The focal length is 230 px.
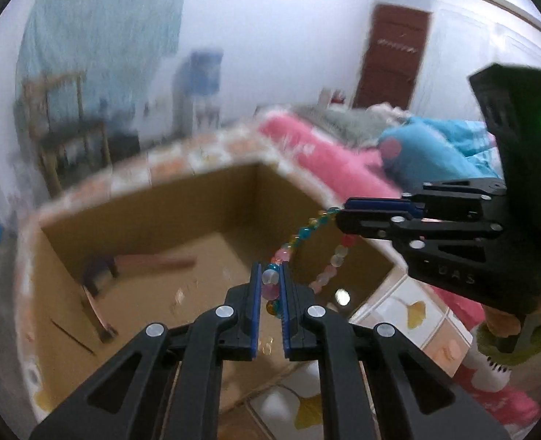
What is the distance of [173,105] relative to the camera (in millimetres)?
1519

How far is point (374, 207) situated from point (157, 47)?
182.2cm

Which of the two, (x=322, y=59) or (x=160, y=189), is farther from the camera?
(x=322, y=59)

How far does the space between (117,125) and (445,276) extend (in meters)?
1.902

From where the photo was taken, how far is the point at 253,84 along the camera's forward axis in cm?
178.5

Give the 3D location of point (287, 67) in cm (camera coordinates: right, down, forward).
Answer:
(16.6, -149.6, 183.5)

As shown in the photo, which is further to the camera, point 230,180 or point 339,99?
point 339,99

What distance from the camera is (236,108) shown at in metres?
1.863

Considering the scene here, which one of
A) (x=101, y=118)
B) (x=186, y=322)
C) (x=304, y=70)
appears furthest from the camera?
(x=304, y=70)

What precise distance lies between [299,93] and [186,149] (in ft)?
6.725

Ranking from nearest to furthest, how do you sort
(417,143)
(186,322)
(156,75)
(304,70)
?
(186,322) → (417,143) → (156,75) → (304,70)

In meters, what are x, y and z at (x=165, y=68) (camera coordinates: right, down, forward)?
(-0.794, -1.136, 1.278)

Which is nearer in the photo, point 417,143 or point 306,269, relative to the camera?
point 306,269

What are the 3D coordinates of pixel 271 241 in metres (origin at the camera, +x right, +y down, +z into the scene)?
(0.002, 0.032, 0.336)

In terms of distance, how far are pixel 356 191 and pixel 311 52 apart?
7.210ft

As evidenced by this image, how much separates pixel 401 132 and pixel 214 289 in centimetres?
52.6

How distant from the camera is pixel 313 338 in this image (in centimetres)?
7.0

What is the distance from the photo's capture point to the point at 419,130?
0.438 m

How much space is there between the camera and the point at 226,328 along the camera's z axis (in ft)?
0.241

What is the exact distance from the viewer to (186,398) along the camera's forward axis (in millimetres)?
39

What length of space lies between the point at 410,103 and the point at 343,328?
2912 millimetres

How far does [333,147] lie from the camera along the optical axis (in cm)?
57.4

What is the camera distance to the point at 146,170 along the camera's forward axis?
44.9 centimetres
